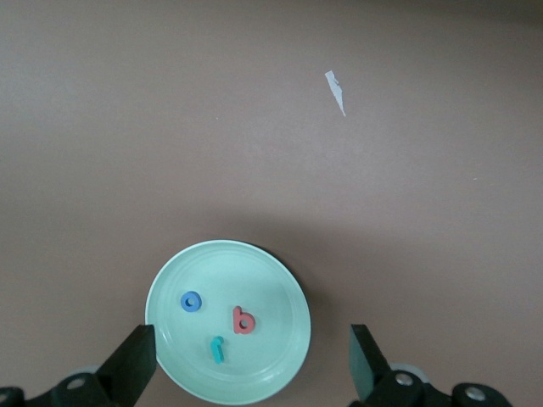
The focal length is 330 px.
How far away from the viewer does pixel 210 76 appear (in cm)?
38.7

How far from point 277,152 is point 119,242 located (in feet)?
0.759

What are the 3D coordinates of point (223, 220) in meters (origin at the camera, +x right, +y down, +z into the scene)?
(-0.061, 0.016, 0.399)

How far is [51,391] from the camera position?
101 mm

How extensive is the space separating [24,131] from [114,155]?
12.9 centimetres

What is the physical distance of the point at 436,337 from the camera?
0.379 meters

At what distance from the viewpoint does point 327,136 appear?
376 mm

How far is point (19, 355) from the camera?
44.5 centimetres

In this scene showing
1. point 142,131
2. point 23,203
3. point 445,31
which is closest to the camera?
point 445,31

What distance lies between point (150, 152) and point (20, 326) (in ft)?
0.988

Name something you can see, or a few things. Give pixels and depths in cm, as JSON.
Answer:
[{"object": "white scrap", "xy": [336, 90], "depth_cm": 37.1}, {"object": "green plate", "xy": [254, 270], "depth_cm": 39.2}]

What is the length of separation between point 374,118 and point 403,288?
0.198 m

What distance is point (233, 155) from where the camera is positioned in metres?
0.391

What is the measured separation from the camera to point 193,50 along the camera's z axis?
15.21 inches

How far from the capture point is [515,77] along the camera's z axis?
0.348 metres

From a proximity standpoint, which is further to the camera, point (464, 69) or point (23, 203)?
point (23, 203)

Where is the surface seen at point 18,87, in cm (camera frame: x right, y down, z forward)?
(-32.7, -15.3, 41.7)

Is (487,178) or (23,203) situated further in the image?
(23,203)
